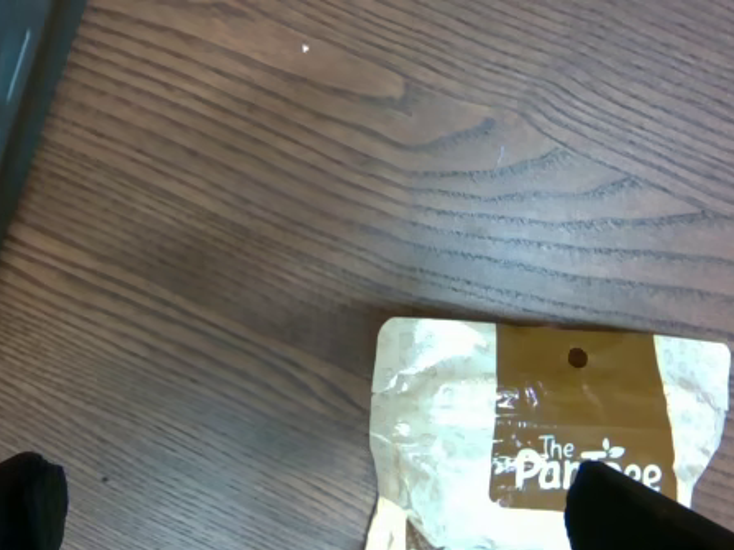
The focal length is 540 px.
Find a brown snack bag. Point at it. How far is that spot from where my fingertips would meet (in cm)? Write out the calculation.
Where the fingertips would meet: pixel (303, 485), depth ≈ 9.5 cm
Brown snack bag: pixel (509, 403), depth ≈ 19.0 cm
Forward = object depth − fingertip depth = 19.0 − 9.5 = 9.5 cm
Right of the fingertips ≈ 7.3 cm
Down from the fingertips ≈ 0.4 cm
Straight-line distance = √(forward² + right² + down²) = √(9.5² + 7.3² + 0.4²) = 12.0 cm
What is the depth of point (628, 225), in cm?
22.0
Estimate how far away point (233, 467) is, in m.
0.246
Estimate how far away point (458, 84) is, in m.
0.219
